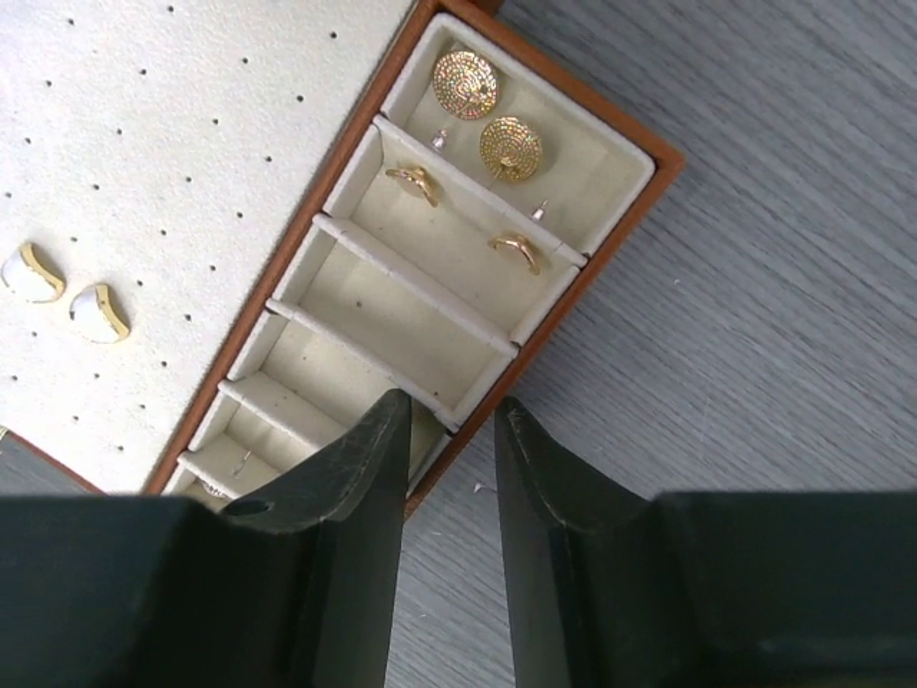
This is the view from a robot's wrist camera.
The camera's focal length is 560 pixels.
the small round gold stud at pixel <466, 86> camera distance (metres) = 0.121
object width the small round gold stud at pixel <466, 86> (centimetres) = 1.4
